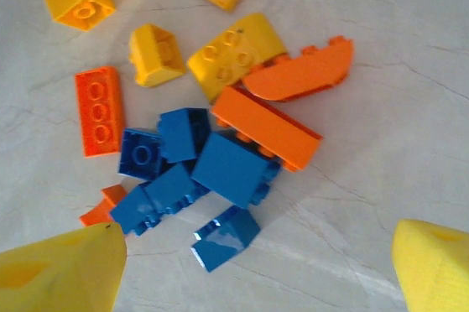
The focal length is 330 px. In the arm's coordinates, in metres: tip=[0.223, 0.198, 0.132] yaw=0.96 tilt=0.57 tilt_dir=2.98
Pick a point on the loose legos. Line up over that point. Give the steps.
Loose legos: pixel (231, 155)
Spot straight below the gripper: (307, 178)
Gap right in the image ≈ -0.039 m
Gap up in the image ≈ 0.016 m
Image right, in the arm's axes = (cos(yaw), sin(yaw)) = (cos(0.96), sin(0.96)) = (0.574, 0.819)
Image up, in the arm's axes = (-sin(yaw), cos(yaw)) = (-0.819, 0.574)
Move = gap right * image right + gap up * image up = -0.039 * (0.574, 0.819) + 0.016 * (-0.819, 0.574) = (-0.035, -0.023) m
New position = tip + move = (0.223, 0.198) + (-0.035, -0.023) = (0.188, 0.175) m
Distance to move = sqrt((-0.035)^2 + (-0.023)^2) = 0.042 m
Already lined up (within 0.02 m)? 0.042 >= 0.02, so no
